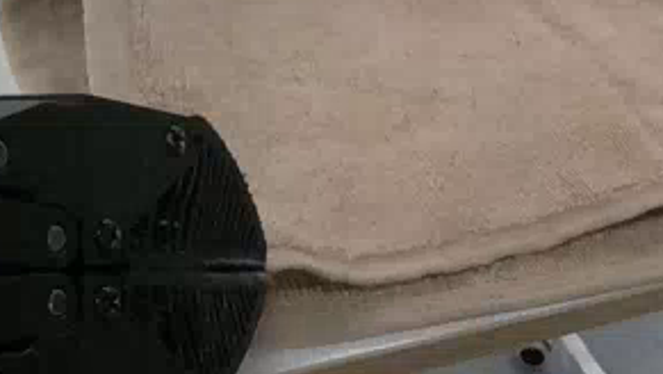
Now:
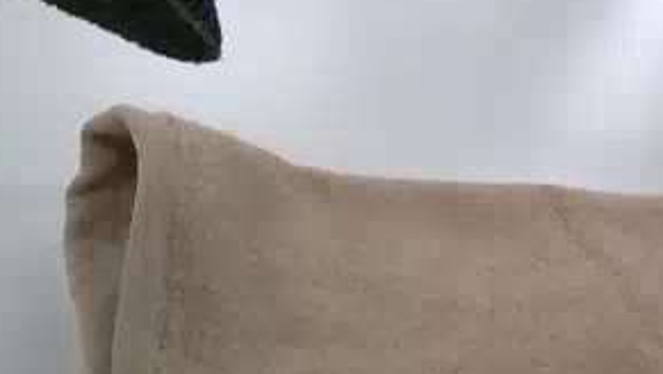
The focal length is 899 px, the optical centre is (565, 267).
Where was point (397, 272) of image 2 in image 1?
[364, 58]
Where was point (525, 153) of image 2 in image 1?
out of view
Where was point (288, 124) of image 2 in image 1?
out of view
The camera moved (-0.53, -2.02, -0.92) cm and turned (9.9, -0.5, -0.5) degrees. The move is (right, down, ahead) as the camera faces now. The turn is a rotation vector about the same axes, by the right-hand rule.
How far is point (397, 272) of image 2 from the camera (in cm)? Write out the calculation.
Same point in image 1: (364, 58)
Lens distortion: small
Without the rotation = (364, 58) rotated by (-9.9, 0.5, 0.5) degrees = (378, 216)
Shift in y = 216 - 272 = -56 px
Pixels from centre = 216 - 267 = -51 px
Depth = (focal length * move down - pixels from centre * move ahead) / shift = (899 * (-2.02) - (-51) * (-0.92)) / (-56) = (-1815.98 - 46.92) / (-56) = -1862.9 / (-56) = 33.3 cm
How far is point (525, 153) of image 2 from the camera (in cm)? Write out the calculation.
Same point in image 1: out of view, so can't triangulate
Estimated depth: about 47.5 cm
